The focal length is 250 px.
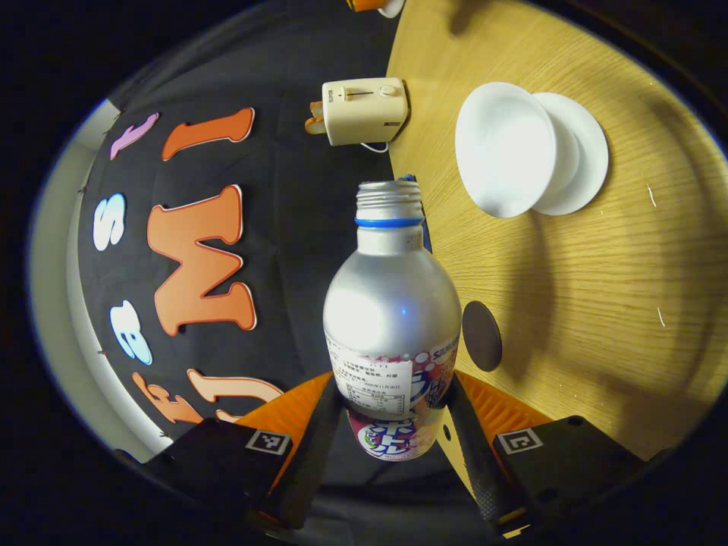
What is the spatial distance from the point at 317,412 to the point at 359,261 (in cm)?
8.1

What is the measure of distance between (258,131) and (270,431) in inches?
26.05

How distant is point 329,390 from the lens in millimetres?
116

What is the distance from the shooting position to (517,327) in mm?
168

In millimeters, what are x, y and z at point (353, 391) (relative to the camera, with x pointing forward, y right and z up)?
(101, -6, -63)

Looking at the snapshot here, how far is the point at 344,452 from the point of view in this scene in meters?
0.509

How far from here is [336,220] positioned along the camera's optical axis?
543 mm

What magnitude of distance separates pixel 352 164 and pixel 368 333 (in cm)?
56.1

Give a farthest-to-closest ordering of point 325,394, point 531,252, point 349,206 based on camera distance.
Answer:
point 349,206, point 531,252, point 325,394

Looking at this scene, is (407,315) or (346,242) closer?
(407,315)

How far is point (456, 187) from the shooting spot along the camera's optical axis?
0.253 metres

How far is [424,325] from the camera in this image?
84 mm

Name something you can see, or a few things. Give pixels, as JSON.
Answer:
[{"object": "teacup", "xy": [506, 148]}]

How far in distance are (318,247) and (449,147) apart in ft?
1.202

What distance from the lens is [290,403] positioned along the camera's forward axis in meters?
0.101

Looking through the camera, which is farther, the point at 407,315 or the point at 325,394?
the point at 325,394

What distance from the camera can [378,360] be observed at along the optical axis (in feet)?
0.282

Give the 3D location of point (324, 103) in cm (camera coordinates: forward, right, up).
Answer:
(32.0, -8.0, 33.4)
